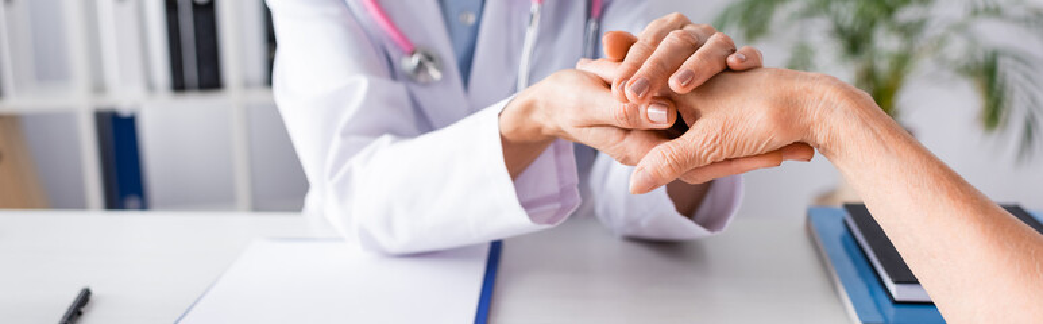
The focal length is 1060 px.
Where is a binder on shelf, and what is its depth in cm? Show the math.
Location: (120, 161)
Opposite edges: (112, 112), (128, 208)
Size in pixels = sqrt((128 - 112)^2 + (208 - 112)^2) = 97 px
True size: about 22.0 cm
Depth = focal length * true size / size in pixels = 1060 * 22.0 / 97 = 240.4 cm
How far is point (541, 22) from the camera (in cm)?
135.5
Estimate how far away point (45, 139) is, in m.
2.586
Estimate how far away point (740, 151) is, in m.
0.975
